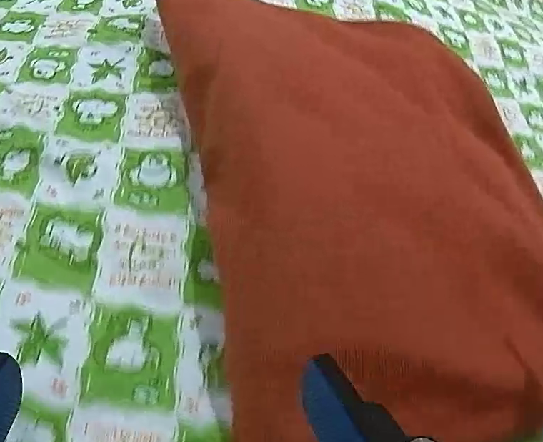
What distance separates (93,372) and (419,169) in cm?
18.1

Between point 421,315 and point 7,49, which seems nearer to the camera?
point 421,315

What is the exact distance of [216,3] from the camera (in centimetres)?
26.4

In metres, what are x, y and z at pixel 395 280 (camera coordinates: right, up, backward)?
(0.052, -0.023, -0.176)

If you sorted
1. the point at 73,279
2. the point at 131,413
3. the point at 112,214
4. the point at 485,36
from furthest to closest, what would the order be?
the point at 485,36
the point at 112,214
the point at 73,279
the point at 131,413

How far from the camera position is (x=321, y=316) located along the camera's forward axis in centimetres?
15.9

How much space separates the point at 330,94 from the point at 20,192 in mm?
170

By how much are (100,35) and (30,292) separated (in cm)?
20.3

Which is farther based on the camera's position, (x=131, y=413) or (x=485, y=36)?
(x=485, y=36)

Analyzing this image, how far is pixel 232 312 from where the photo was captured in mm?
163

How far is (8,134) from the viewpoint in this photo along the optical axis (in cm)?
21.4

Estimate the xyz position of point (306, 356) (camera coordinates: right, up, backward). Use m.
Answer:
(0.014, -0.047, -0.151)

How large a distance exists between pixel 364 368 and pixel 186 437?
0.071 meters

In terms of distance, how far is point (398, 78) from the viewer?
27.1cm

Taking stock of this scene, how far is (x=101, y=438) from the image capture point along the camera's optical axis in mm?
142

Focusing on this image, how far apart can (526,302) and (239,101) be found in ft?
0.574

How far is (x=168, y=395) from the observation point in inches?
6.31

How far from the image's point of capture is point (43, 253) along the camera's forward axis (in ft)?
0.593

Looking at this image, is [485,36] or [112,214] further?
[485,36]

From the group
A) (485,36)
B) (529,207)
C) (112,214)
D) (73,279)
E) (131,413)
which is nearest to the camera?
(131,413)

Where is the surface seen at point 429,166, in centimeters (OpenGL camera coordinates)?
(8.5, 2.9, -22.4)

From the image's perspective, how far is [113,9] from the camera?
30.6 cm

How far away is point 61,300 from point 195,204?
8.1 centimetres
